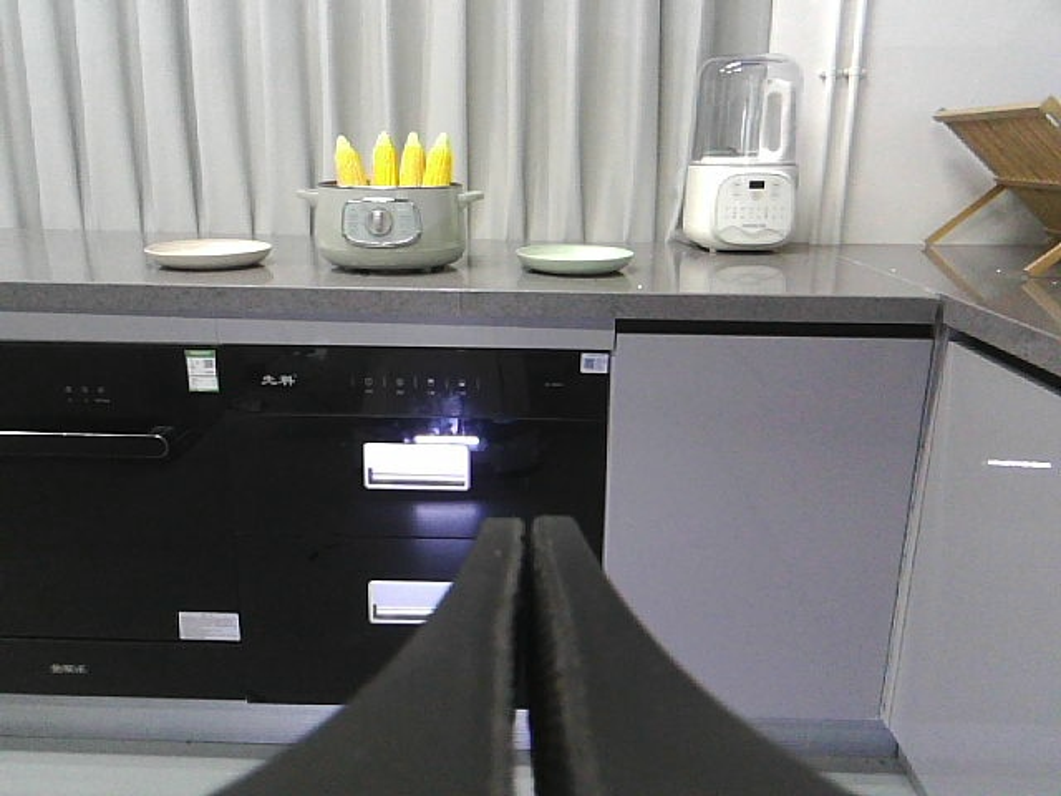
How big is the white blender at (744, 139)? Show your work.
Real span ≈ 36.0 cm
Edges: (736, 249), (750, 57)
Span in the image = √((750 − 736)² + (249 − 57)²) = 193 px
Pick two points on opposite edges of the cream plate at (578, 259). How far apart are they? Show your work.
Real span ≈ 17.7 cm
Edges: (521, 259), (630, 259)
Span in the image = 630 − 521 = 109 px
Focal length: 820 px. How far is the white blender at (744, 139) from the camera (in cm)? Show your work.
Distance from the camera = focal length × real span ÷ span in the image = 820 × 36.0 ÷ 193 = 153.0 cm
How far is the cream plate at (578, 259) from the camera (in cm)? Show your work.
Distance from the camera = focal length × real span ÷ span in the image = 820 × 17.7 ÷ 109 = 133.2 cm
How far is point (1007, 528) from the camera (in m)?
1.021
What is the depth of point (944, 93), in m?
1.699
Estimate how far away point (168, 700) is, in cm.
141.0
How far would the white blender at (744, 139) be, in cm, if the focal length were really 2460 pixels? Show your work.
Distance from the camera = focal length × real span ÷ span in the image = 2460 × 36.0 ÷ 193 = 458.9 cm
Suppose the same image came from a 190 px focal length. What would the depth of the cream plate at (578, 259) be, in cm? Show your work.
Distance from the camera = focal length × real span ÷ span in the image = 190 × 17.7 ÷ 109 = 30.9 cm
